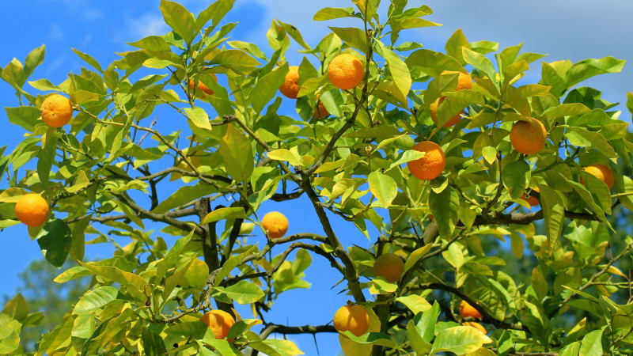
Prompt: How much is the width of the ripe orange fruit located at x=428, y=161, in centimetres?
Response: About 6.2 cm.

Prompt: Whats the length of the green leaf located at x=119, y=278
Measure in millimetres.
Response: About 109 mm.

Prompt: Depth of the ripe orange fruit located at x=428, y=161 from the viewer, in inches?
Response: About 59.1 in.

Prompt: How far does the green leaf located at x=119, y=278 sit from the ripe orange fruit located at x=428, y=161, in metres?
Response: About 0.514 m.

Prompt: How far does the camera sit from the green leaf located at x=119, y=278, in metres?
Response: About 1.416 m.

